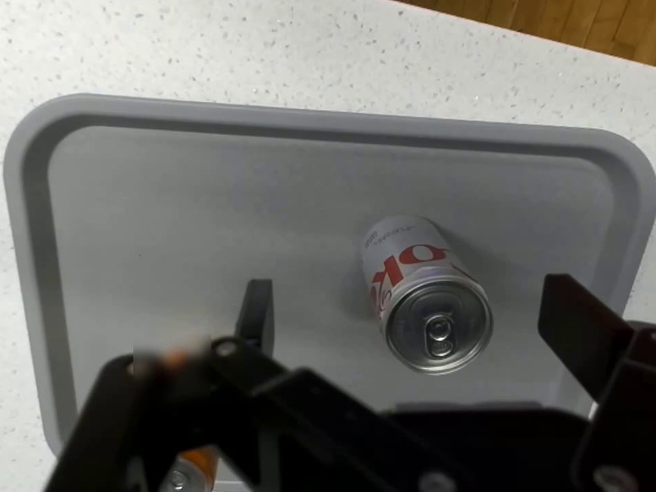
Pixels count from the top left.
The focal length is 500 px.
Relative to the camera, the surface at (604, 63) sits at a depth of 31.1 cm.
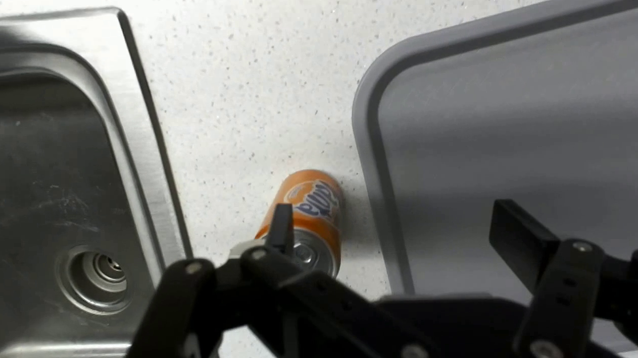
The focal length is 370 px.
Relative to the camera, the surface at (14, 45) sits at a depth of 29.5 cm.
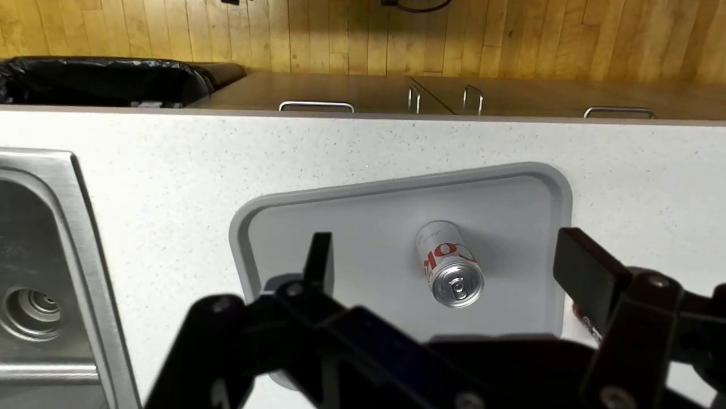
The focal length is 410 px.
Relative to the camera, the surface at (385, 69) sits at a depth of 127.6 cm.
